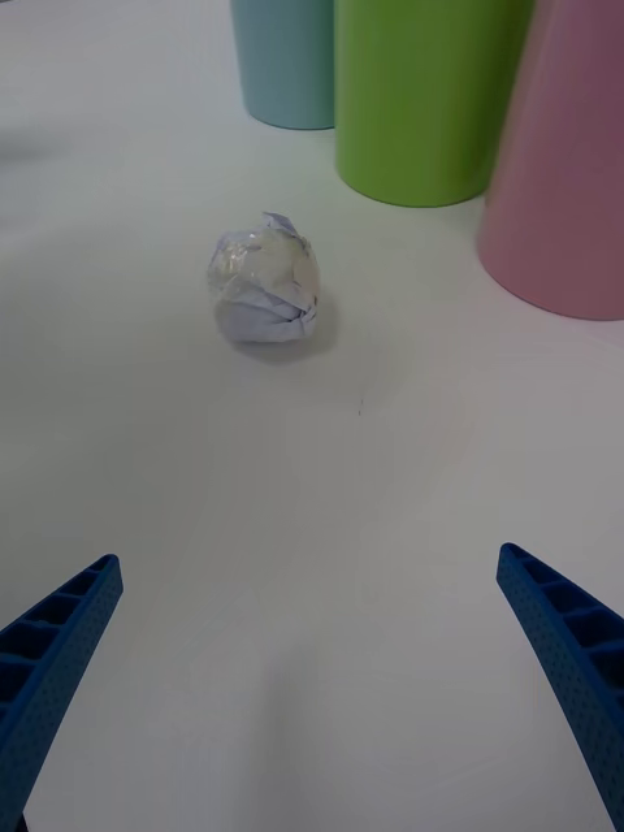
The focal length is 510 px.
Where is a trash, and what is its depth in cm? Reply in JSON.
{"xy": [264, 295], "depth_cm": 30.0}
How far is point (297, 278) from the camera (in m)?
0.310
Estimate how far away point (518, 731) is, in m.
0.218
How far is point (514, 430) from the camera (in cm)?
30.7
